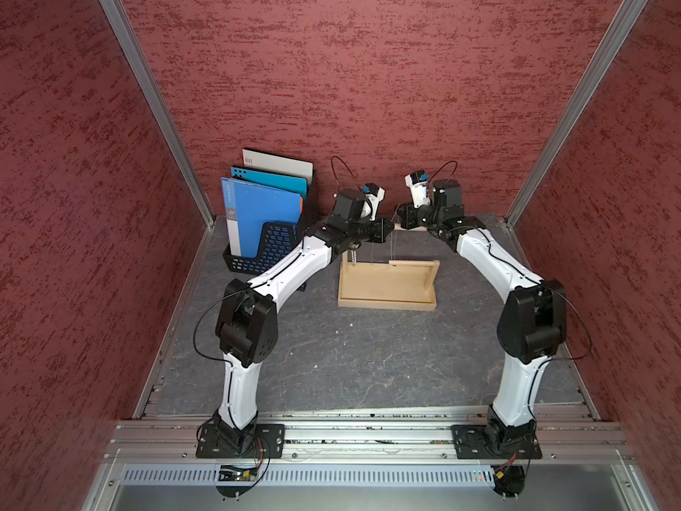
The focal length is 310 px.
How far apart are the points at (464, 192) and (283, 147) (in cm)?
68.2
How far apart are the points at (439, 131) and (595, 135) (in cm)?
41.4
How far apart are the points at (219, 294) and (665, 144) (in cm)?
120.0
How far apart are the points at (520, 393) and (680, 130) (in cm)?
62.1
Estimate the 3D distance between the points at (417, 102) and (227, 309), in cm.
75.9
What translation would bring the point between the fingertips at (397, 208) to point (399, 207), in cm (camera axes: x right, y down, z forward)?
0.4, 0.1, -2.0
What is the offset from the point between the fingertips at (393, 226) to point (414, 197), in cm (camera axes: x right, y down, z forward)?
4.6, -7.3, -4.7
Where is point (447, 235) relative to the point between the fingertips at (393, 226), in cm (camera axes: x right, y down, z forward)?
9.1, 3.0, -17.5
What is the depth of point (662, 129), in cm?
67.8
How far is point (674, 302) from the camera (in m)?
0.65
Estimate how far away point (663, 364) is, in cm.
67.1
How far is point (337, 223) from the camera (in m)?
0.70
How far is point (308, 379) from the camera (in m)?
0.85
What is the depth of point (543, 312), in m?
0.57
